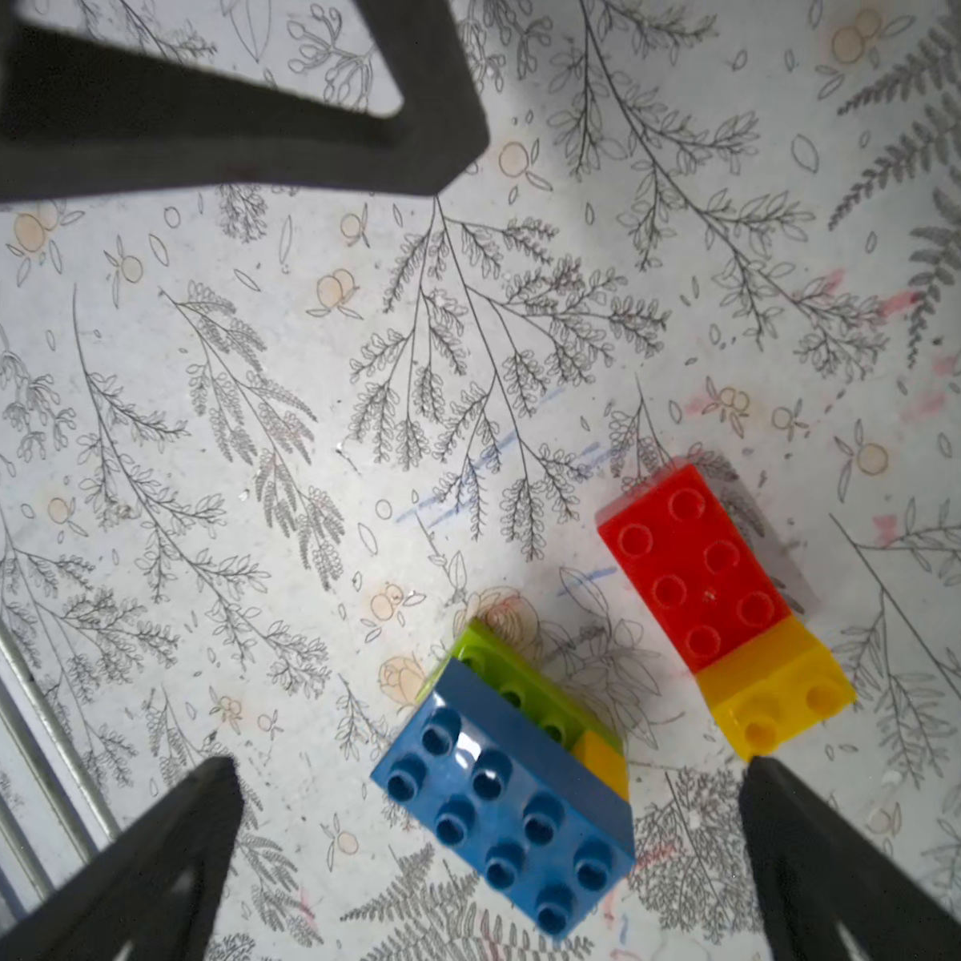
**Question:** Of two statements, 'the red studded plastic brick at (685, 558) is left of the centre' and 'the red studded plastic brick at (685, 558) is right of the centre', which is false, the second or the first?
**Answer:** The first.

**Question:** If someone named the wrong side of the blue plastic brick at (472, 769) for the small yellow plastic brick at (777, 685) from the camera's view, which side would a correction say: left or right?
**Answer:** Right.

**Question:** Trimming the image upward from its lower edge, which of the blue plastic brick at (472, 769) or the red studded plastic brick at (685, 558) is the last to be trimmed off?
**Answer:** The red studded plastic brick.

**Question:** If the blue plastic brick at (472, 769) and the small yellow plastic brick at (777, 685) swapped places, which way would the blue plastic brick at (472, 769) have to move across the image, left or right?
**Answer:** Right.

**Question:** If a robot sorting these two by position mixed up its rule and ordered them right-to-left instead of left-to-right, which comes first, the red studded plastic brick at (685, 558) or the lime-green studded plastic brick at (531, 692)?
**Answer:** The red studded plastic brick.

